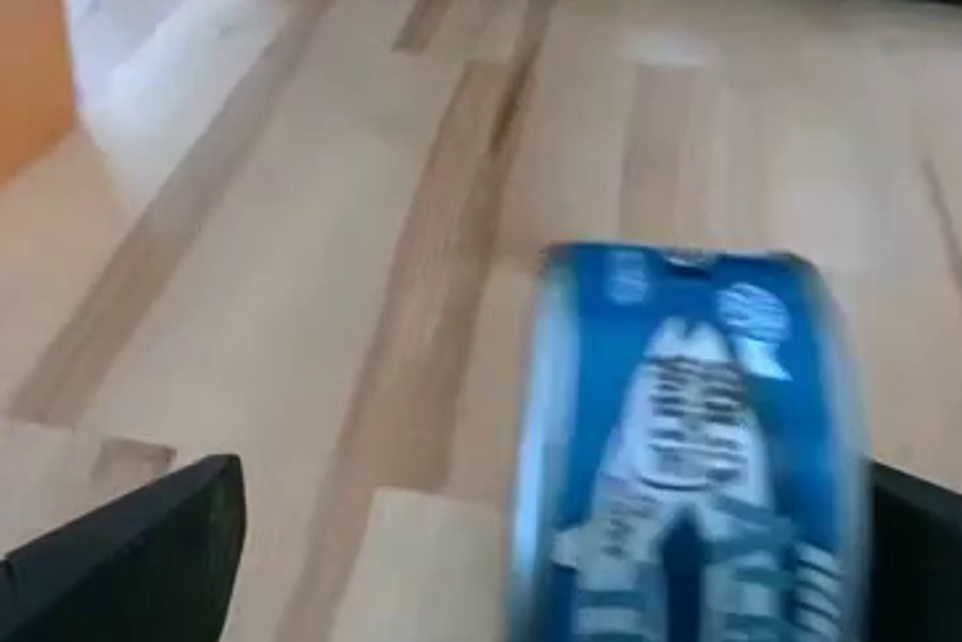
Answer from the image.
### What lateral offset separates the blue-labelled tuna can from the gripper's fingertips?
1.2 cm right.

### Range to the blue-labelled tuna can?
8.2 cm.

